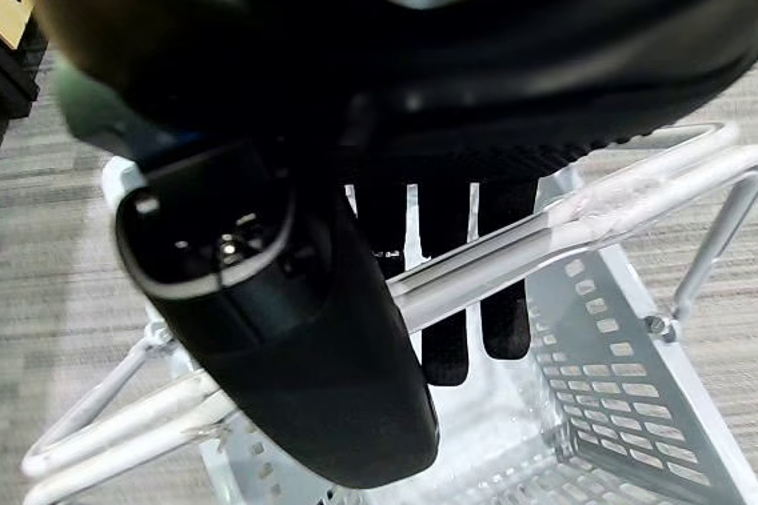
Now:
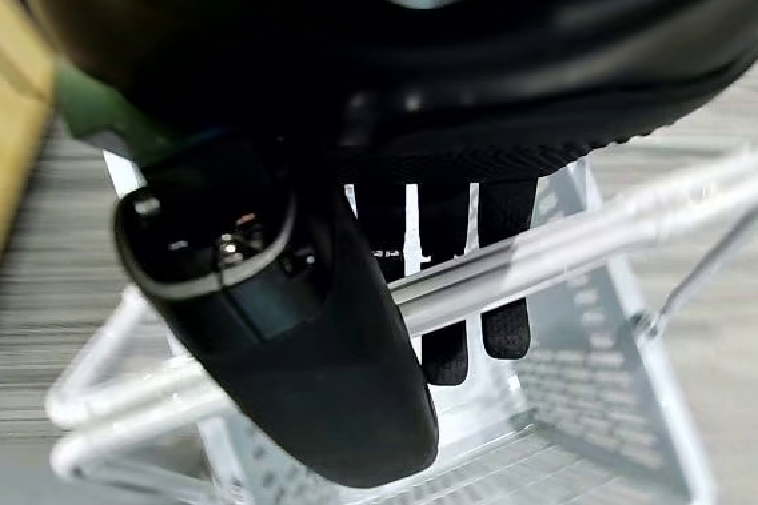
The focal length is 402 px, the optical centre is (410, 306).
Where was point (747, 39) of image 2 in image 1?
on the gripper
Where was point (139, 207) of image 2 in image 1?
on the gripper
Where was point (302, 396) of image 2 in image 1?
on the gripper
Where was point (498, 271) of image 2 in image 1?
moved
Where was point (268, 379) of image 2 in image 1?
on the gripper
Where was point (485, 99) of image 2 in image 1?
on the gripper
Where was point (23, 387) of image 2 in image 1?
out of view
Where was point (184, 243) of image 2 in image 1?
on the gripper
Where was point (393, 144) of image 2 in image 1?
on the gripper
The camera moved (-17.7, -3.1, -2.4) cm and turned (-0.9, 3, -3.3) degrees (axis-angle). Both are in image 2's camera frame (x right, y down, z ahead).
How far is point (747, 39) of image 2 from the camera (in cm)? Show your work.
Same point in image 1: it moves with the camera, so can't triangulate
Depth ≈ 5.2 cm
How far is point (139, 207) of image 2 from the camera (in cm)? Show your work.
Same point in image 1: it moves with the camera, so can't triangulate
Depth ≈ 5.4 cm
